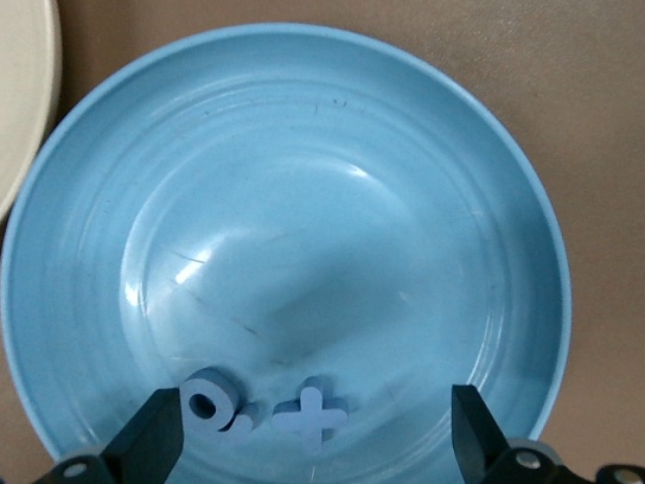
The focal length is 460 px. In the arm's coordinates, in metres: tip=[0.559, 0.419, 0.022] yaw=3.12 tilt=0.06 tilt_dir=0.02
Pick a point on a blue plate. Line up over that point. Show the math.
Blue plate: at (279, 204)
Where the gripper would land: (321, 370)
Gap right in the picture ≈ -0.015 m
Gap up in the picture ≈ 0.067 m
Picture right, in the arm's axes = (cos(yaw), sin(yaw)) = (cos(3.12), sin(3.12)) = (-1.000, 0.022)
Picture up, in the arm's axes = (-sin(yaw), cos(yaw)) = (-0.022, -1.000)
Move = gap right × picture right + gap up × picture up = -0.015 × (-1.000, 0.022) + 0.067 × (-0.022, -1.000) = (0.014, -0.067) m
Target = tip + move = (0.559, 0.419) + (0.014, -0.067) = (0.573, 0.352) m
Length of the move = √(0.014² + (-0.067)²) = 0.068 m
Lined up to begin with (within 0.02 m)? 0.068 ≥ 0.02, so no
